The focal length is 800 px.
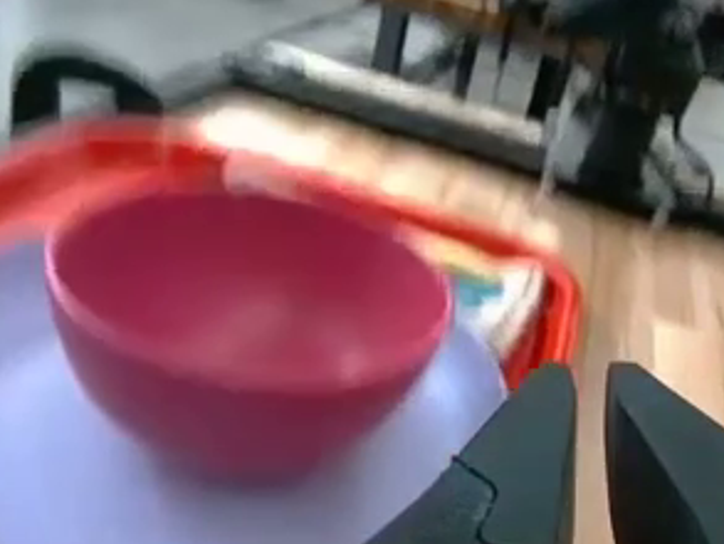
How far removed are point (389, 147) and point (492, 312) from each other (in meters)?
0.31

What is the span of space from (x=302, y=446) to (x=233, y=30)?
4.02 metres

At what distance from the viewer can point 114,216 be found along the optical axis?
14.06 inches

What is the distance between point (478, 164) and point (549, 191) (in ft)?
0.24

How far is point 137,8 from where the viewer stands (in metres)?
4.11

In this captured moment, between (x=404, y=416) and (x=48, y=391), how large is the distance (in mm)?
152

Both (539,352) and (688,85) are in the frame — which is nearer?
(539,352)

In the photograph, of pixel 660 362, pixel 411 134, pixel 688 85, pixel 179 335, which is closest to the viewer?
pixel 179 335

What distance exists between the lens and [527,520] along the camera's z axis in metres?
0.06

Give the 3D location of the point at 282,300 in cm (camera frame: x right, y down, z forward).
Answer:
(-3.5, 1.3, 39.0)

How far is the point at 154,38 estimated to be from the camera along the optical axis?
3751mm

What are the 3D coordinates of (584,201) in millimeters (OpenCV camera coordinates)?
(202, -64, 708)

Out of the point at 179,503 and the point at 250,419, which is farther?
the point at 179,503

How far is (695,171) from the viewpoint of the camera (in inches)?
28.53

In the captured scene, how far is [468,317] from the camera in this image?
1.513 ft

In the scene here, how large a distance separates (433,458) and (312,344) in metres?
0.08

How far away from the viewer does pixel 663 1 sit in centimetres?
49.9

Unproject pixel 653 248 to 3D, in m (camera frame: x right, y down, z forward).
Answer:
(0.242, -0.020, 0.638)

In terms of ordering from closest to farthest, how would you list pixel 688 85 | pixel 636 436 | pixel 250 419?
pixel 636 436
pixel 250 419
pixel 688 85

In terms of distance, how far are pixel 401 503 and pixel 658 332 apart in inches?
10.46

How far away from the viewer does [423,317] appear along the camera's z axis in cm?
33.8

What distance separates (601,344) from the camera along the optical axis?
1.614 feet

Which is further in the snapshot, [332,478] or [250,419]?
[332,478]
